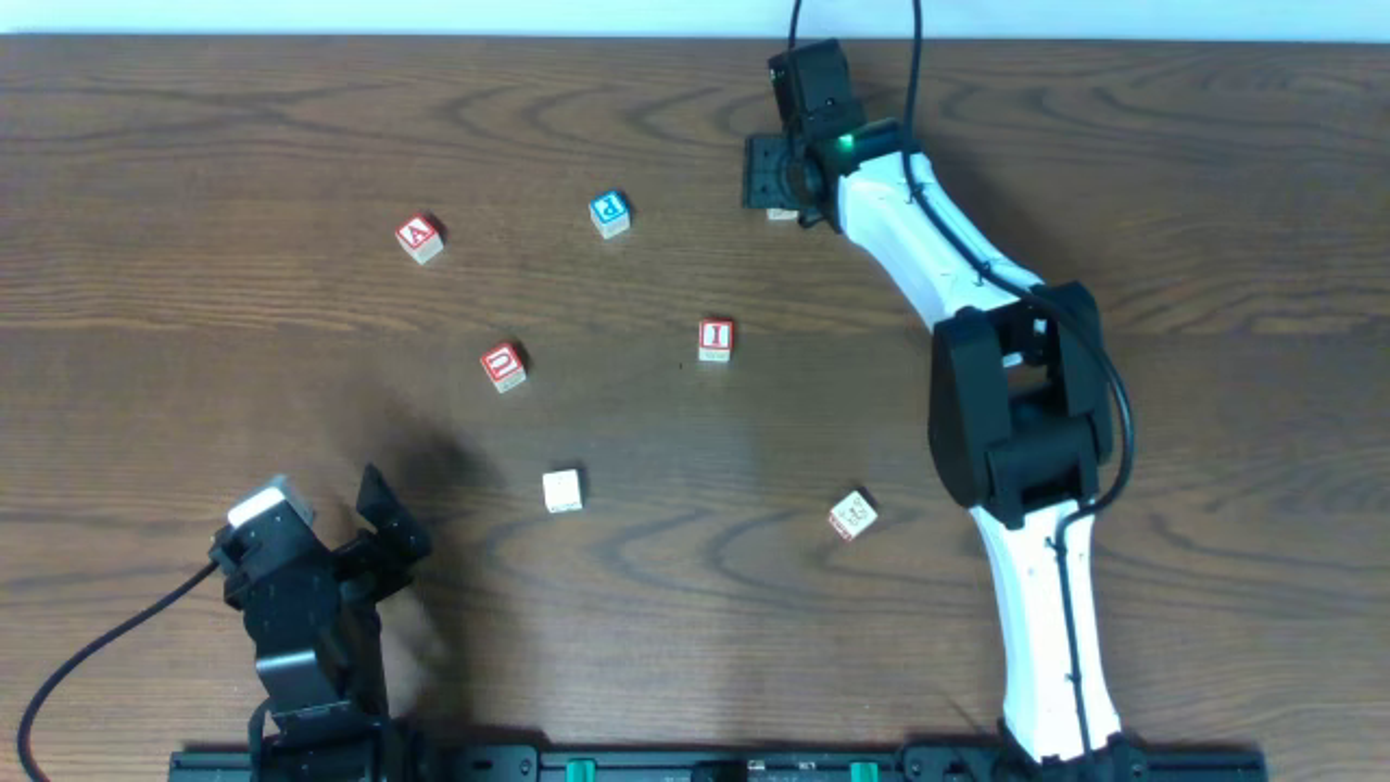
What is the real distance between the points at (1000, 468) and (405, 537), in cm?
43.3
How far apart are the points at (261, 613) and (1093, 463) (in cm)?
51.0
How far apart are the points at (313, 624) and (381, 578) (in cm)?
14.6
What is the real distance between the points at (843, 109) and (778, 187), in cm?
13.9
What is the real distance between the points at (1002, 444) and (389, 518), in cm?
43.9
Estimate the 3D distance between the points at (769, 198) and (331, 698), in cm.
55.0
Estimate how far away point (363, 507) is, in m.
0.723
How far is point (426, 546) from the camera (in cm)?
75.8
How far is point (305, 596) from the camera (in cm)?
60.5
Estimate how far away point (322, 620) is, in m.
0.592
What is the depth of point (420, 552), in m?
0.761
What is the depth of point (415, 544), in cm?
75.3
